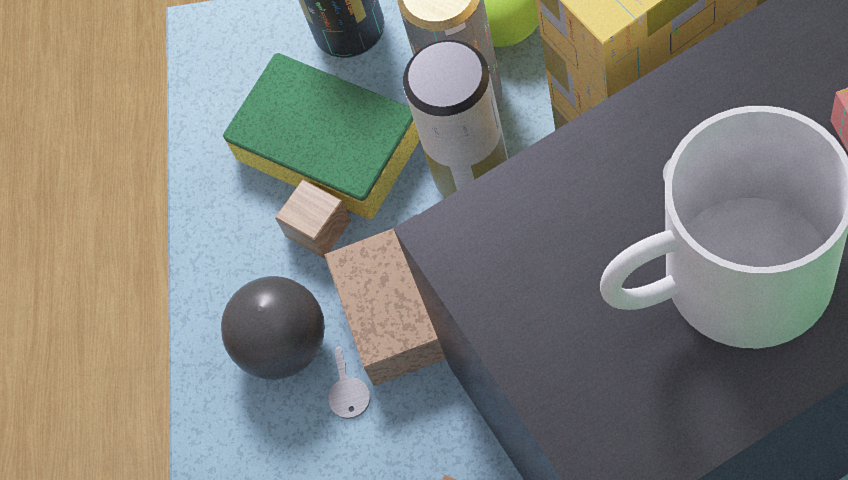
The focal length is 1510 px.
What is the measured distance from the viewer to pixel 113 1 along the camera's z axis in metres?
2.31

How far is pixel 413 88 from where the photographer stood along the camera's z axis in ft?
3.00

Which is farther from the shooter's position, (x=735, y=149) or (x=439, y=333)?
(x=439, y=333)

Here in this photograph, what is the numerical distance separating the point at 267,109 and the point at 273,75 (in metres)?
0.03

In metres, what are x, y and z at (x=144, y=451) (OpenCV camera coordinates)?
(-0.369, 0.279, 1.996)

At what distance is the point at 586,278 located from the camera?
2.496 ft

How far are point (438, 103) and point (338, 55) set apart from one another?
195 millimetres

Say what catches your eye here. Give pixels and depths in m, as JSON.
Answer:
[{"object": "key", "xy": [347, 392], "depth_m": 0.982}, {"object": "ball", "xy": [272, 327], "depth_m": 0.942}]

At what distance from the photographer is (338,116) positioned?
1030 millimetres

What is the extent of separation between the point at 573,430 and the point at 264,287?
291mm

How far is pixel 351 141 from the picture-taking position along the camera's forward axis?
1021 millimetres

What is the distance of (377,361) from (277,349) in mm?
63

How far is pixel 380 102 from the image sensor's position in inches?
40.55

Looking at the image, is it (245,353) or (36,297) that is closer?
(245,353)

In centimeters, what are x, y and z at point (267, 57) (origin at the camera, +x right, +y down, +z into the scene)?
(-11.4, -13.3, 110.1)

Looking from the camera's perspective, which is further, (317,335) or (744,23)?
(317,335)

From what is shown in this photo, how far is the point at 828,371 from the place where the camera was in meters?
0.72

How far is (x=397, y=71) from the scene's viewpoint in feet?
3.54
